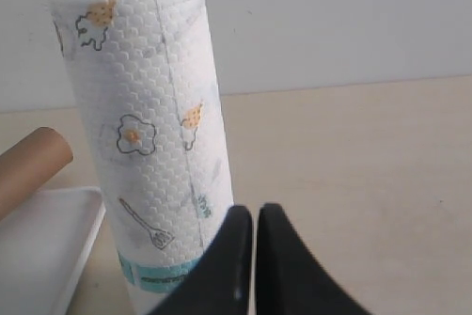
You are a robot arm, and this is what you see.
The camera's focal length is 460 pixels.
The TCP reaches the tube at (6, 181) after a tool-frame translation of 23.9 centimeters left, 14.7 centimeters down and 30.2 centimeters forward.
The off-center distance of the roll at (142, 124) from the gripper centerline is 5.9 centimeters left.
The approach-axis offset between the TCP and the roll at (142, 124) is 12.5 centimeters.
